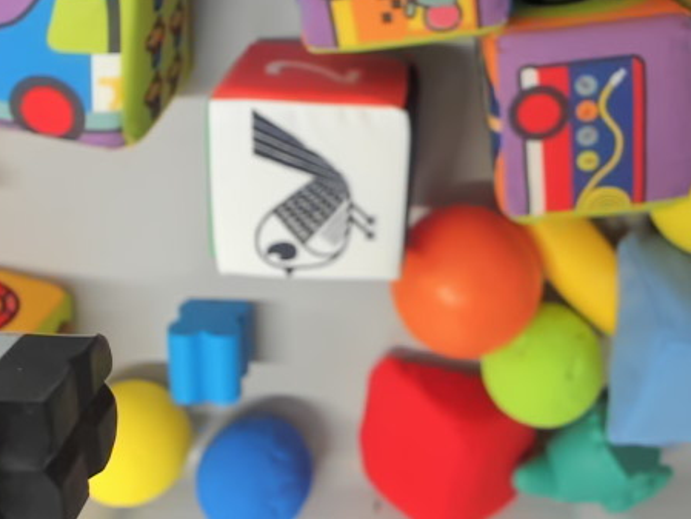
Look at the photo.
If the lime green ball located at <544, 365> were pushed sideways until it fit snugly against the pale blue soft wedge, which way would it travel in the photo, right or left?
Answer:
Right.
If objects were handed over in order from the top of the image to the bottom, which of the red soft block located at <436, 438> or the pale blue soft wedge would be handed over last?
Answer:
The red soft block.
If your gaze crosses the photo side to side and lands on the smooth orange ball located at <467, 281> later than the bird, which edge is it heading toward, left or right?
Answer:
Right.
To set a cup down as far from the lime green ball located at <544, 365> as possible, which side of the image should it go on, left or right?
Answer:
Left.
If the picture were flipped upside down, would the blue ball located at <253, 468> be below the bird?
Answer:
No.
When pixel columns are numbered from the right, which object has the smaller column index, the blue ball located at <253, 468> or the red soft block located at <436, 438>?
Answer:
The red soft block.
